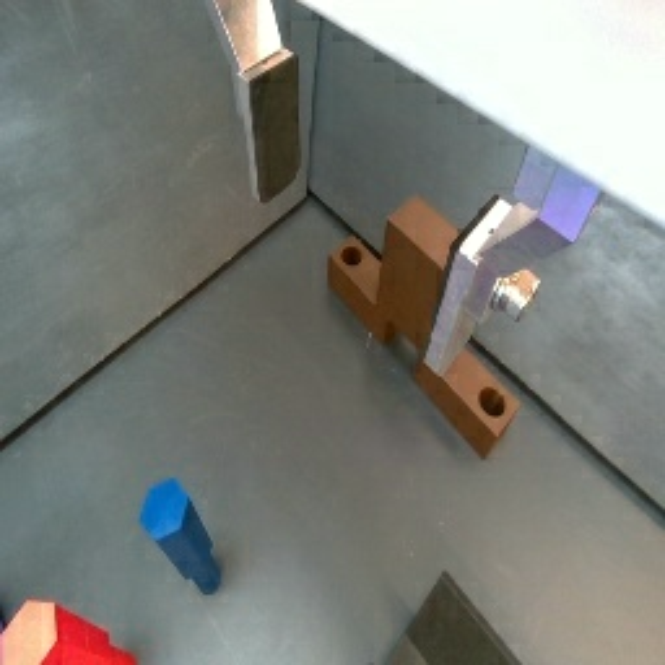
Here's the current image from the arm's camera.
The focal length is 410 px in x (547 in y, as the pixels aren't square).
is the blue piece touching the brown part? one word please no
Report the depth value at the blue cylinder @ (177, 536). Answer in centimetres. Answer in a sentence. Its depth is about 19.0 cm.
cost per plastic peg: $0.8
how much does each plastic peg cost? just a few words $0.8 per peg
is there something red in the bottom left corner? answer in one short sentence yes, there's a red object in the bottom left corner.
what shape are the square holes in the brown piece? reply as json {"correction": "the holes in the brown piece are round, not square", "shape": "round"}
